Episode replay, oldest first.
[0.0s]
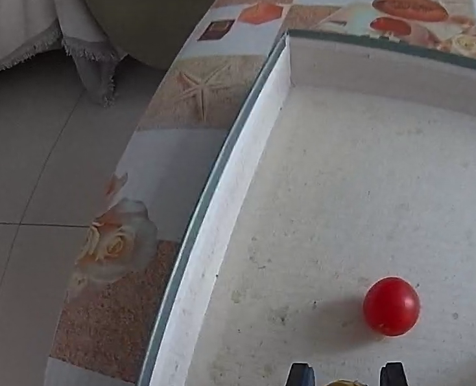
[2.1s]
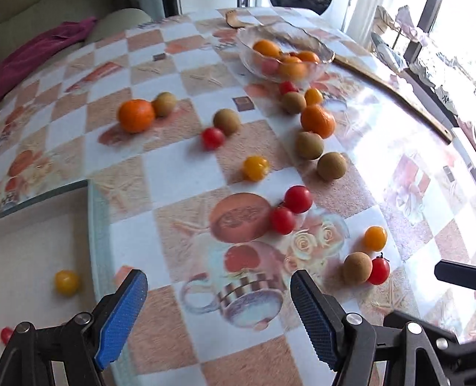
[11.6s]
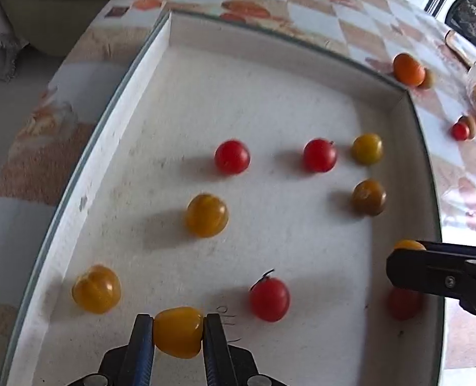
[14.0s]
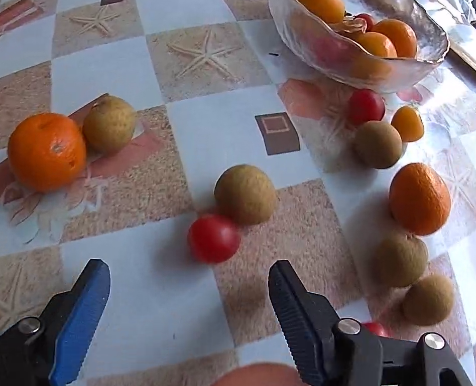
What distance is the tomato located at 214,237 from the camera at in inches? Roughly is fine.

5 inches

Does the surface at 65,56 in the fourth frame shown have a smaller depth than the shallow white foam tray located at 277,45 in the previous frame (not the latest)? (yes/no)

yes

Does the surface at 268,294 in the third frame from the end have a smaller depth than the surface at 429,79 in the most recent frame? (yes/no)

yes

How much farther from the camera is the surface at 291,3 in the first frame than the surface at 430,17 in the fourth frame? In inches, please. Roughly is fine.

4 inches

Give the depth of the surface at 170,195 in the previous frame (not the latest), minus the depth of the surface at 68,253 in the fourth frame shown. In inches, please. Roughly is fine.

2 inches

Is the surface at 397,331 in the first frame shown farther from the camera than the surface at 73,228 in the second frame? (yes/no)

no

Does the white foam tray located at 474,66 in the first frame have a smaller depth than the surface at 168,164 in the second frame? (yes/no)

yes

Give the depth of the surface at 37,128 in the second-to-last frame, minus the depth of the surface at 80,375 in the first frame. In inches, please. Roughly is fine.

1 inch

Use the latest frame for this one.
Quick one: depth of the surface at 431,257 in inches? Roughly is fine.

6 inches

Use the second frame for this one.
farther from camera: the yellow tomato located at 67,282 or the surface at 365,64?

the surface at 365,64

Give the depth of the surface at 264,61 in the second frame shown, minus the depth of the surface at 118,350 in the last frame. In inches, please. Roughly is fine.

5 inches

